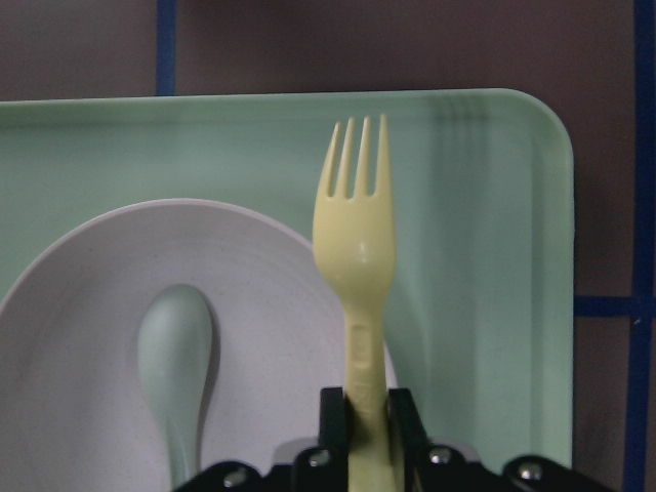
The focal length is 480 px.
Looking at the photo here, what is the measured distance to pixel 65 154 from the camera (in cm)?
24.8

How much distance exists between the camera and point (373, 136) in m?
0.225

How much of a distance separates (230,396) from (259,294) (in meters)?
0.052

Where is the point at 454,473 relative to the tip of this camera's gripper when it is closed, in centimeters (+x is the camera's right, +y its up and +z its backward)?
(1.6, 0.7, 5.4)

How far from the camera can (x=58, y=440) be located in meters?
0.237

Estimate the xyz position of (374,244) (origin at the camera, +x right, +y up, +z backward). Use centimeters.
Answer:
(1.5, 0.1, -16.0)

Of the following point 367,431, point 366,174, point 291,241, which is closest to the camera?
point 367,431

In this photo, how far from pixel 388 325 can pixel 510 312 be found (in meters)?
0.059

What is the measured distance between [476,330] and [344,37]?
15.9cm

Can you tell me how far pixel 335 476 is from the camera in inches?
4.21

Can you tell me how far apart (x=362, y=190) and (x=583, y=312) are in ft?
0.439

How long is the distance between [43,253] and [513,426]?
0.233 m

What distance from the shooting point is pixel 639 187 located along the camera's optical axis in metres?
0.225

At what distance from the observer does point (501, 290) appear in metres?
0.229

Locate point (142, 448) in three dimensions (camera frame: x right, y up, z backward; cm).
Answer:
(-9.3, -10.0, -23.8)

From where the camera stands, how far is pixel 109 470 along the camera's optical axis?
0.239 m

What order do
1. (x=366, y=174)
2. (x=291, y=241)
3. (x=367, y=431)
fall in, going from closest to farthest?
1. (x=367, y=431)
2. (x=366, y=174)
3. (x=291, y=241)

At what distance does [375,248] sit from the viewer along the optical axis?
0.523 ft

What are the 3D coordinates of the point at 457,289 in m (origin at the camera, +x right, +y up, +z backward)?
(0.062, -0.020, -0.231)

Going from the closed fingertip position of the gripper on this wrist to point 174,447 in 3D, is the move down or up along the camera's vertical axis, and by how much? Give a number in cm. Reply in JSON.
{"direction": "down", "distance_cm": 3.7}

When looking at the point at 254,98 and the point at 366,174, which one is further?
the point at 254,98

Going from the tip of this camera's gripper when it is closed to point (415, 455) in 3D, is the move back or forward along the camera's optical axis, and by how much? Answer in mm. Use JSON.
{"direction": "back", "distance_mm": 45}

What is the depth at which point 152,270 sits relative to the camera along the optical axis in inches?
9.27

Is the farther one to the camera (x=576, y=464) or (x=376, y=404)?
(x=576, y=464)

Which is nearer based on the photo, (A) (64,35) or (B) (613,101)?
(B) (613,101)

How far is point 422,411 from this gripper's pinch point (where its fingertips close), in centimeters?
8.1

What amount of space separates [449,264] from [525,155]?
64 mm
